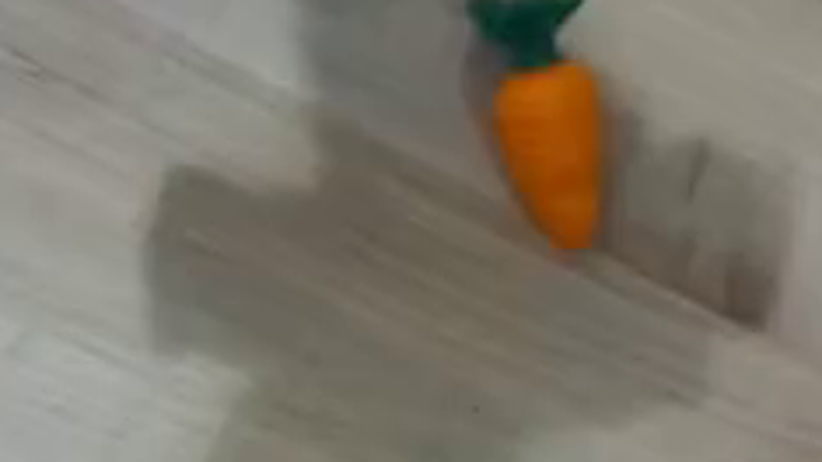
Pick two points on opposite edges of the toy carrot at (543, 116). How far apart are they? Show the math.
Physical span ≈ 2.9 cm
Endpoints: (494, 127), (597, 106)
Span in the image = √((597 − 494)² + (127 − 106)²) = 105 px
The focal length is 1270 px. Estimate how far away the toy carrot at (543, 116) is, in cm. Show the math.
Depth = focal length × physical span / span in the image = 1270 × 2.9 / 105 = 35.1 cm
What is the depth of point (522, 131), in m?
0.350
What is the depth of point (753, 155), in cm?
38.8
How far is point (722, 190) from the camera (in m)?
0.388
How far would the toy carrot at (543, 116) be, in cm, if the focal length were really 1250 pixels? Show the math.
Depth = focal length × physical span / span in the image = 1250 × 2.9 / 105 = 34.5 cm
